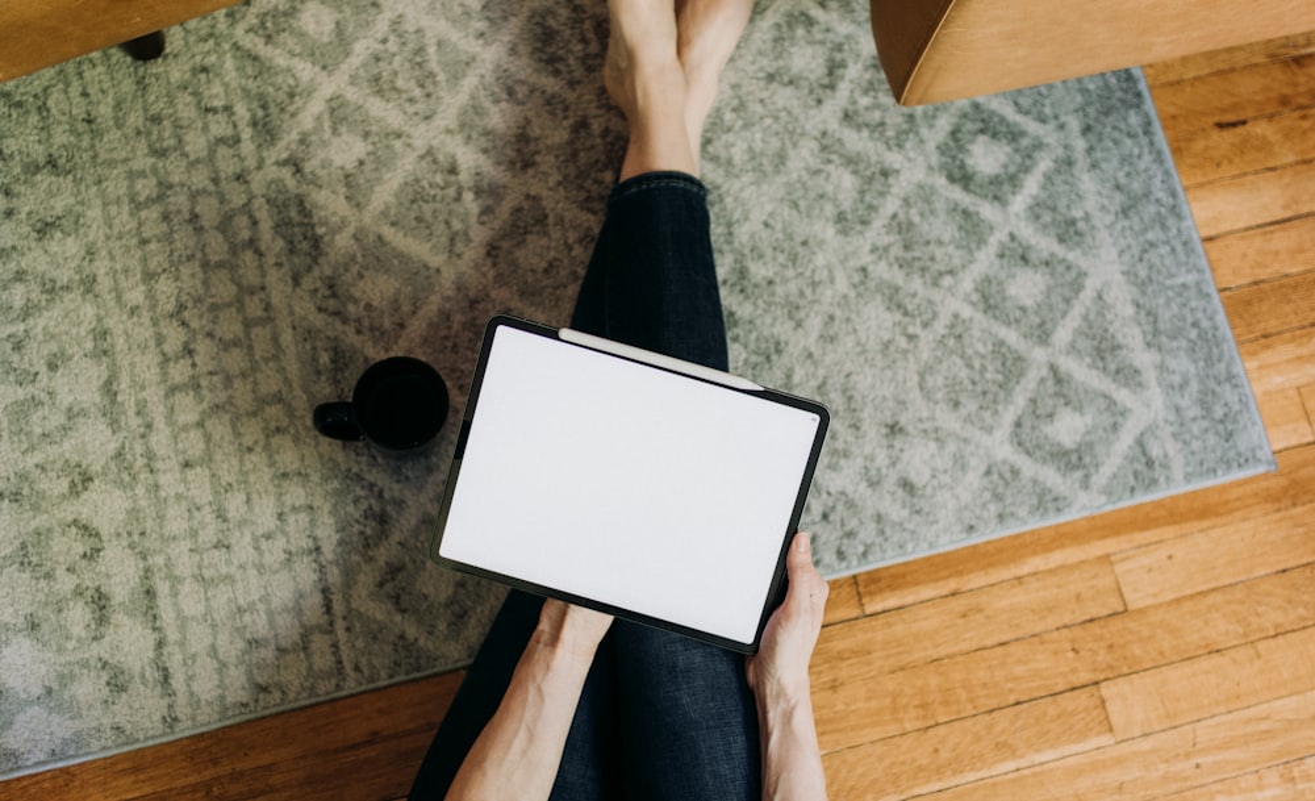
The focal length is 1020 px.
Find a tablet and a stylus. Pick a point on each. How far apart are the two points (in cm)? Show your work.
Tablet: at (629, 483), depth ≈ 79.1 cm
Stylus: at (655, 358), depth ≈ 77.5 cm
Offset in the image plane ≈ 9.9 cm
Depth offset = 79.1 - 77.5 = 1.6 cm
Total distance = √(offset in the image plane² + depth offset²) = √(9.9² + 1.6²) = 10.0 cm
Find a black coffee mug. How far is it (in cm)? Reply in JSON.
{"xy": [389, 407], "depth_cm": 101.0}
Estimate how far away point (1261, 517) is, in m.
1.170
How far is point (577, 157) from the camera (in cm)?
115.9
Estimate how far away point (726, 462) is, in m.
0.790
